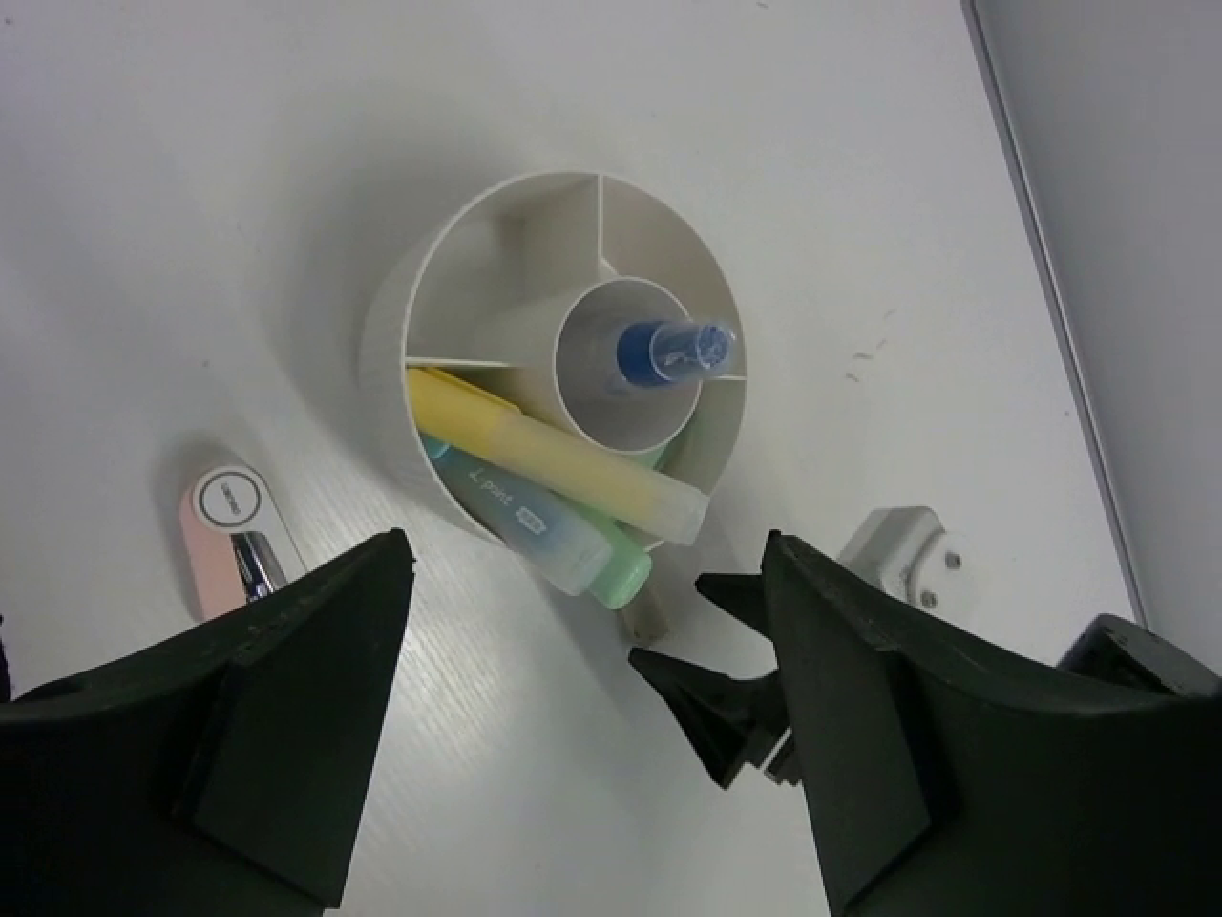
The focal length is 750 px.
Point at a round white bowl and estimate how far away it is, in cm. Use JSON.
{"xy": [461, 249], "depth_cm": 33.1}
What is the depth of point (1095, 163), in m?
0.582
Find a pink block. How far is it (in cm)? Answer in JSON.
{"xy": [231, 535], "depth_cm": 28.1}
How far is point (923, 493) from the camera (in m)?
0.522
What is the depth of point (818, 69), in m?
0.453
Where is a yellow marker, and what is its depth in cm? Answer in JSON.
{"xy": [554, 457], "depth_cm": 25.1}
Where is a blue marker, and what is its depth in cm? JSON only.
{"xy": [499, 499], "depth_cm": 25.8}
